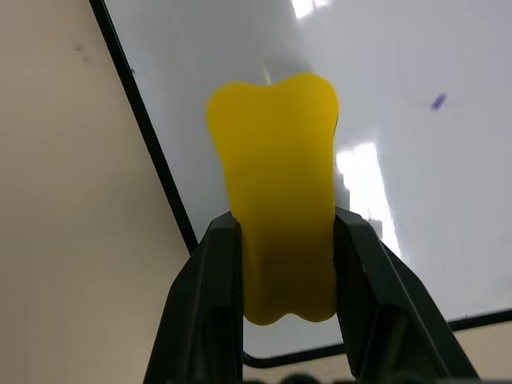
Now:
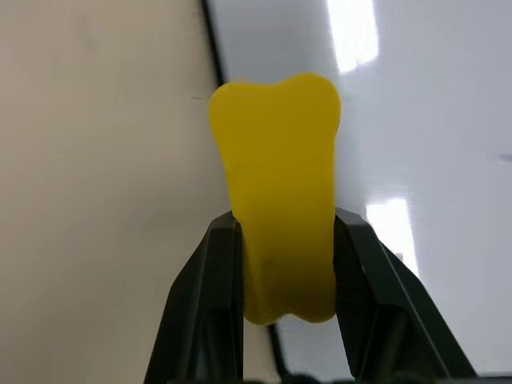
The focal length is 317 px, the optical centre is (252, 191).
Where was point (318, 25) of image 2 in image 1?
out of view
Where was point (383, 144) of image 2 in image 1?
hidden
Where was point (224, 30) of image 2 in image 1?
out of view
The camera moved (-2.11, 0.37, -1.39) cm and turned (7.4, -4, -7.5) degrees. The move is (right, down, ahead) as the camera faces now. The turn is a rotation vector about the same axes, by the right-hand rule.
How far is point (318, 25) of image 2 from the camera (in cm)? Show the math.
Same point in image 1: out of view, so can't triangulate
Depth: about 11.0 cm
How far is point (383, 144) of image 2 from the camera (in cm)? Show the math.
Same point in image 1: hidden, so can't triangulate
Depth: about 11.3 cm
